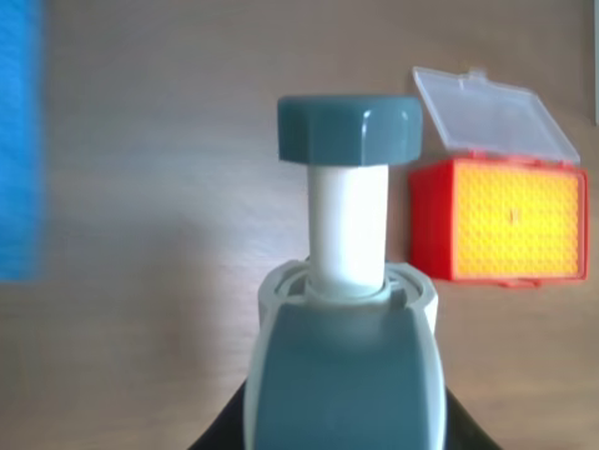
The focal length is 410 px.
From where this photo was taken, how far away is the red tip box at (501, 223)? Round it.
~28cm
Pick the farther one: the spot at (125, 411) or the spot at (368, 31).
the spot at (368, 31)
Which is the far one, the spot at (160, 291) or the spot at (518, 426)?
the spot at (518, 426)
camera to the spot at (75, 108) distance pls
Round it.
~25cm
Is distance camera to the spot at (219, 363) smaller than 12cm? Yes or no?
no
